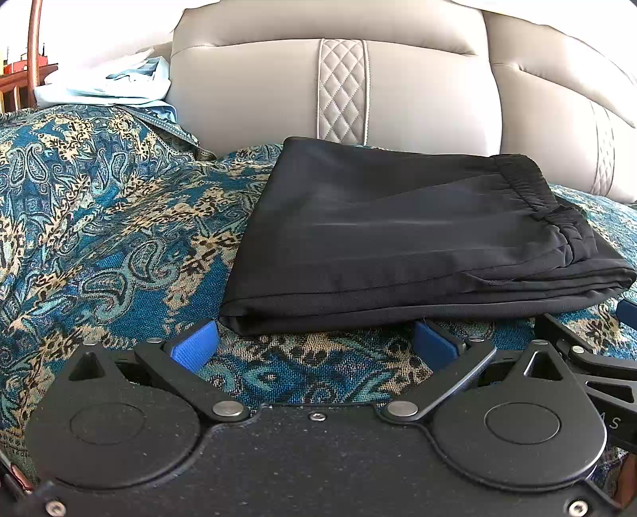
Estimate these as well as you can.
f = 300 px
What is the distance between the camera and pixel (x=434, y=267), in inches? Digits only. 6
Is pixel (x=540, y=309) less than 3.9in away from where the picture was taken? No
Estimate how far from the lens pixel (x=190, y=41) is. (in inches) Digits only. 19
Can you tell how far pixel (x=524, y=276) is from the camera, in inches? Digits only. 6
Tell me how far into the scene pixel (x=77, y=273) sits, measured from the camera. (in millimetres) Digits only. 196
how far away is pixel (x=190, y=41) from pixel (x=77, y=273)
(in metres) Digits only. 0.56
